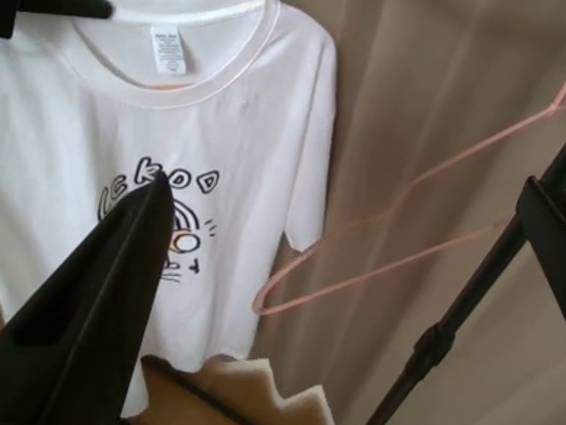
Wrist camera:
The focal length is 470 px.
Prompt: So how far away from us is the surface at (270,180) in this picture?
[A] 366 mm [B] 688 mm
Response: [B]

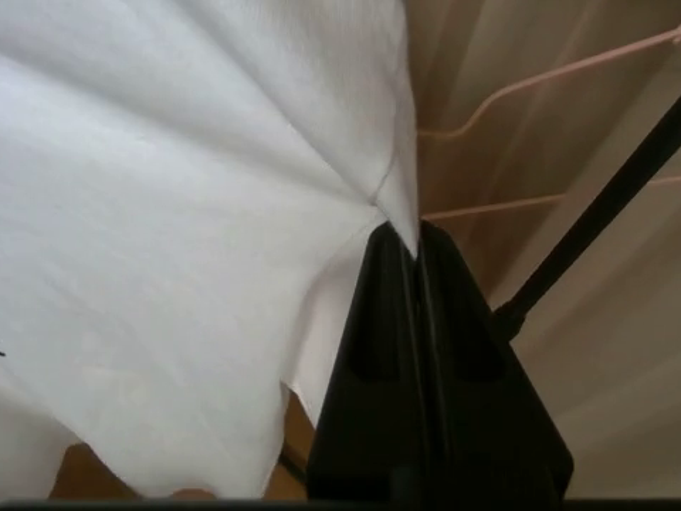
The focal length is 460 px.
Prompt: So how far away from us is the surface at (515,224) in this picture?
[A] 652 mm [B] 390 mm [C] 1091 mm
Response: [A]

